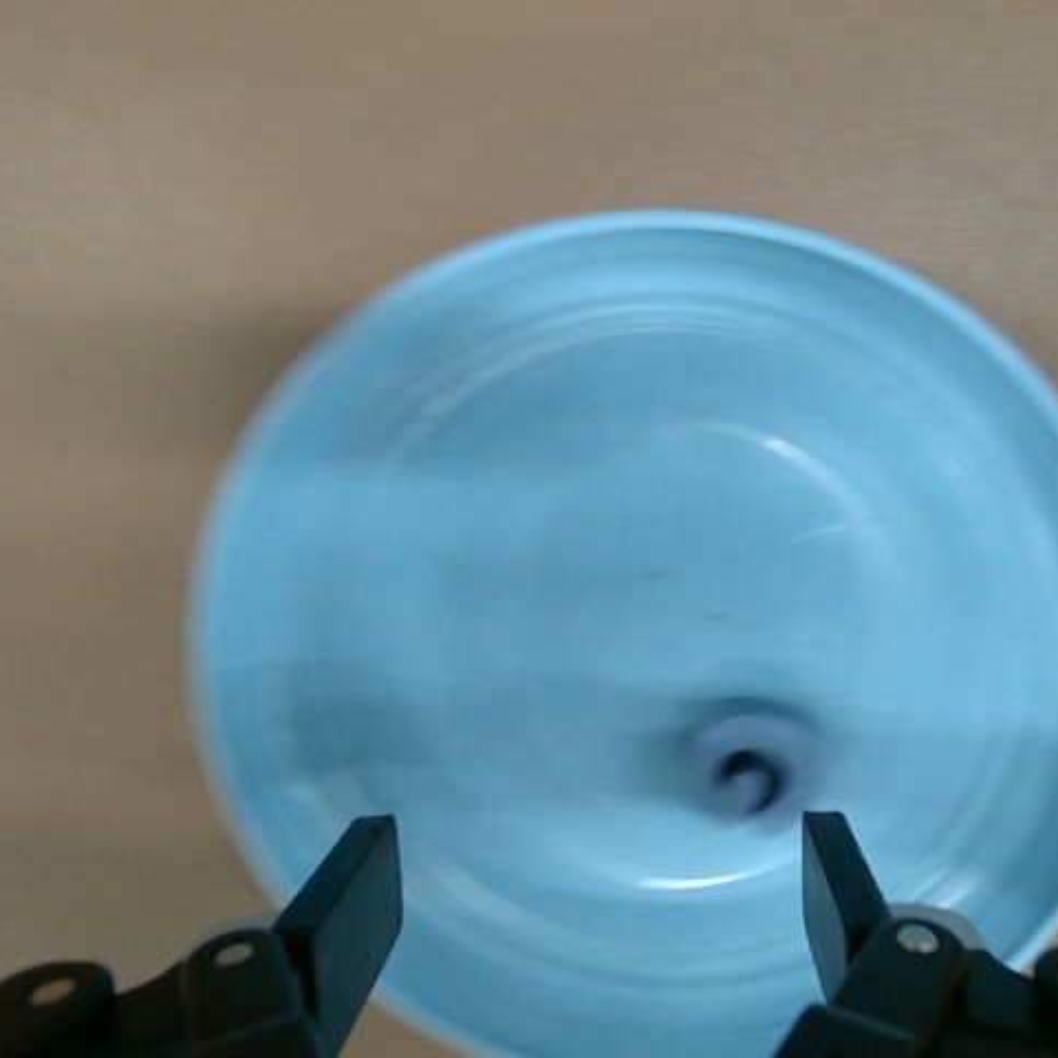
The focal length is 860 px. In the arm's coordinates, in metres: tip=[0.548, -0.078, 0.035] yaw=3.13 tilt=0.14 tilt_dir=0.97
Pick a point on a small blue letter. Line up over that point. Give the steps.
Small blue letter: at (743, 770)
Going straight down, the gripper lands at: (620, 748)
Offset right in the image ~ 0.029 m
Offset up in the image ~ -0.002 m
Image right, in the arm's axes = (cos(yaw), sin(yaw)) = (cos(3.13), sin(3.13)) = (-1.000, 0.012)
Image up, in the arm's axes = (-sin(yaw), cos(yaw)) = (-0.012, -1.000)
Move = offset right * image right + offset up * image up = 0.029 * (-1.000, 0.012) + (-0.002) * (-0.012, -1.000) = (-0.029, 0.002) m
Goal = tip + move = (0.548, -0.078) + (-0.029, 0.002) = (0.519, -0.076) m
Length of the move = sqrt((-0.029)**2 + 0.002**2) = 0.029 m
Lined up to begin with (within 0.02 m)? 0.029 >= 0.02, so no
